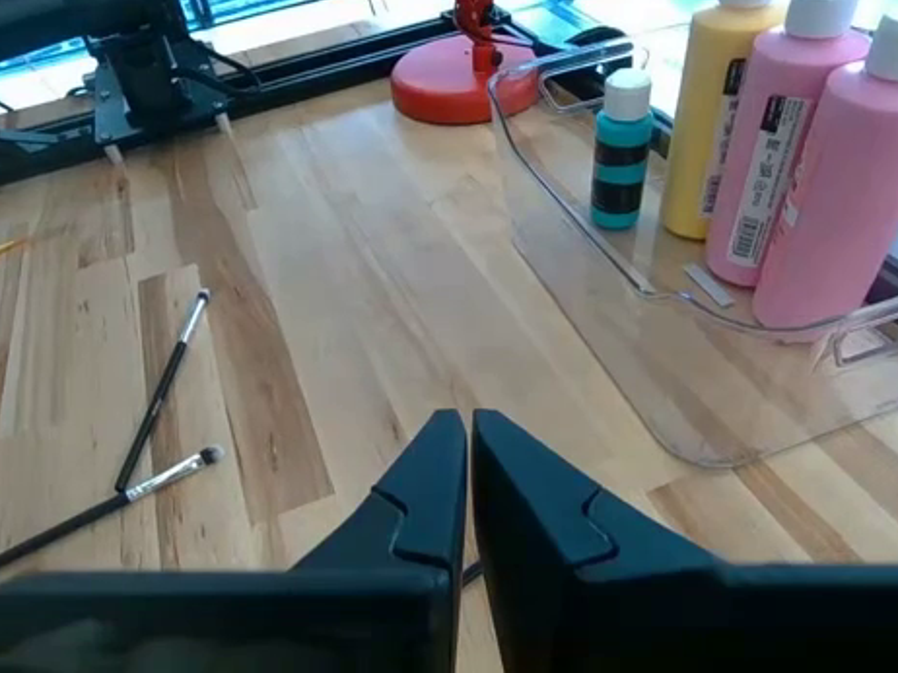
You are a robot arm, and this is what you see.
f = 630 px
For the small teal bottle at (624, 117), the width is 0.03 metres.
The longest measurement of the small teal bottle at (624, 117) is around 0.10 metres.
Measured in 3D, the distance from the yellow bottle at (727, 24) to the small teal bottle at (624, 117) is 0.07 metres.
From the camera's viewpoint, the farther of the yellow bottle at (727, 24) and the small teal bottle at (624, 117) is the small teal bottle.
